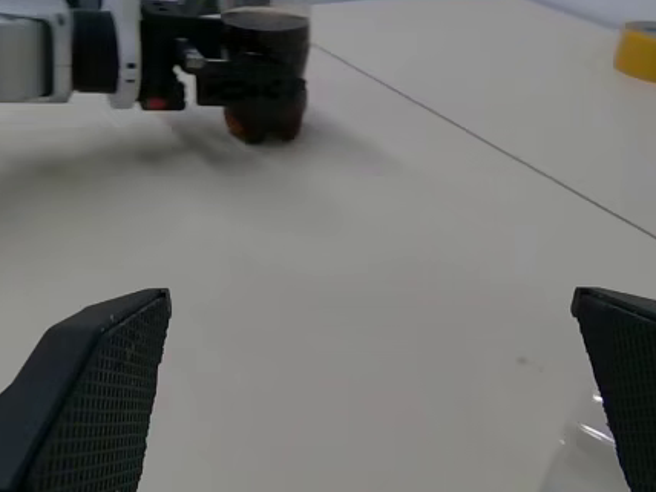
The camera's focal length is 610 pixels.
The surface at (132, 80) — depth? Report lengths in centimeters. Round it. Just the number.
34

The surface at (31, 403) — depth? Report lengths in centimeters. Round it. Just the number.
6

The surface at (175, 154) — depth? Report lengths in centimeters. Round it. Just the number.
38

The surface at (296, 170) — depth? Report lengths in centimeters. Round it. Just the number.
38

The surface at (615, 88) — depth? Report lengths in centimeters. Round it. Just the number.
55

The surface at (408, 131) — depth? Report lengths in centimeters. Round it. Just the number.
44

